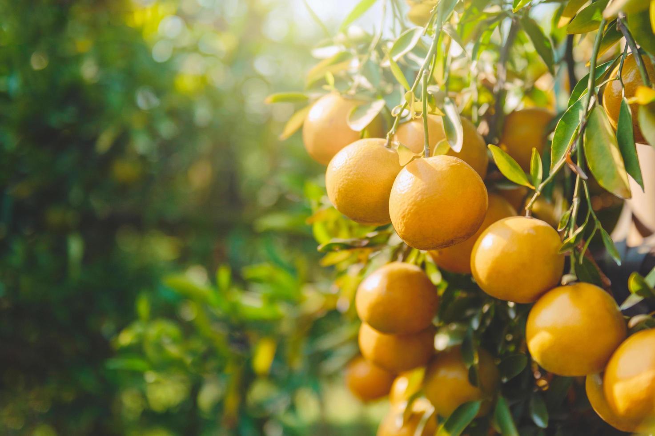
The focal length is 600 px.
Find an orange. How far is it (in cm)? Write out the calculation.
Position in the image: (574, 330)
Endpoints: (529, 349), (618, 310)
Apparent span = √((618 − 529)² + (349 − 310)²) = 97 px
Physical span ≈ 7.2 cm
Distance = focal length × physical span / apparent span = 600 × 7.2 / 97 = 44.5 cm
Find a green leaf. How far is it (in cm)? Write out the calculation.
Position in the image: (605, 154)
Endpoints: (591, 109), (618, 196)
Apparent span = √((618 − 591)² + (196 − 109)²) = 91 px
Physical span ≈ 6.3 cm
Distance = focal length × physical span / apparent span = 600 × 6.3 / 91 = 41.5 cm
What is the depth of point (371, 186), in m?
0.486
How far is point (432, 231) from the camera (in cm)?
45.2
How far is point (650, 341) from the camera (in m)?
0.412
